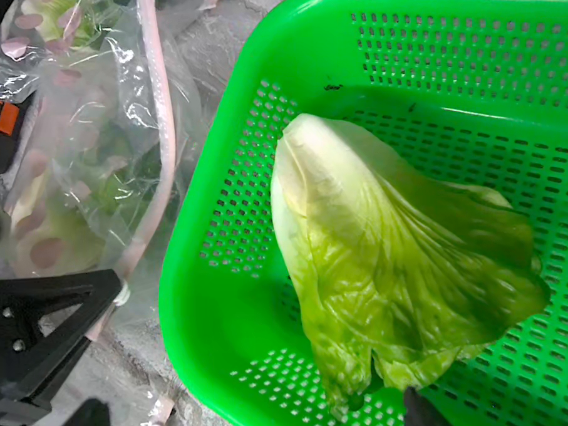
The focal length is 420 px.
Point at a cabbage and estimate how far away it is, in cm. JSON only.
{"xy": [411, 261], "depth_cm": 22.9}
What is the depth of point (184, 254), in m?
0.288
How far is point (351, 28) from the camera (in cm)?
29.7
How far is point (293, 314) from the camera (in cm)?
33.0
